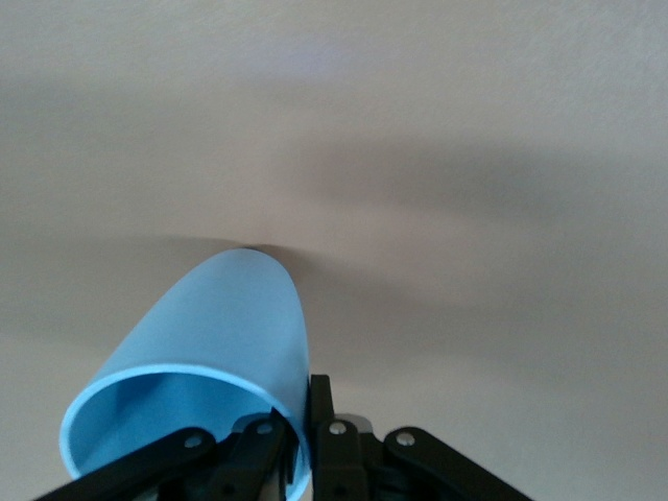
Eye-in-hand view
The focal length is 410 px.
the spot at <191, 139> vs the spot at <626, 395>, which is further away
=> spot at <626, 395>
How far is the spot at <568, 285> from me, looking through this camera? Use cm. Leave out the unit.
=> 22.8
If you measured from the camera, would the spot at <99, 273> or the spot at <517, 425> be closer?
=> spot at <99, 273>
